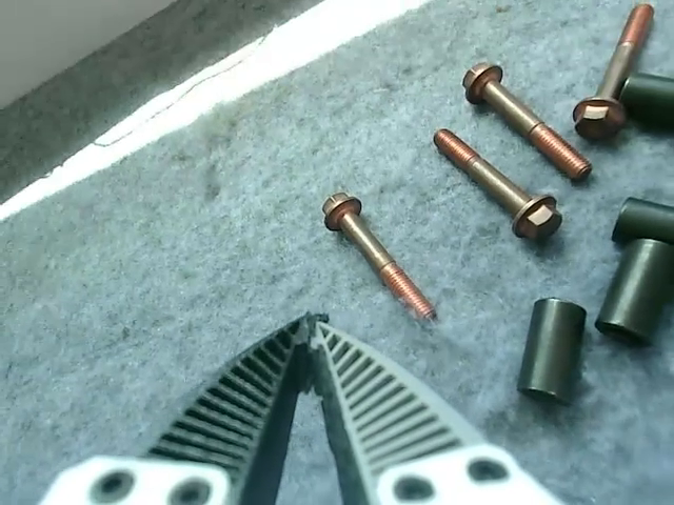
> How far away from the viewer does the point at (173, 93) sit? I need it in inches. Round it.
The point at (173, 93) sits about 14 inches away.
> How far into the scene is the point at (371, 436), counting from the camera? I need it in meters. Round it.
I'd say 0.08 meters.
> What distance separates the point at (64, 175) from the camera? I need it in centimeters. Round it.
That's 36 centimeters.
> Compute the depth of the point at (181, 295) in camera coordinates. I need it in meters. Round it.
I'd estimate 0.26 meters.
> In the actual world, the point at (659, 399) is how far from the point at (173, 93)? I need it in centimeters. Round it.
34 centimeters
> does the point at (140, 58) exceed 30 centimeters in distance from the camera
Yep
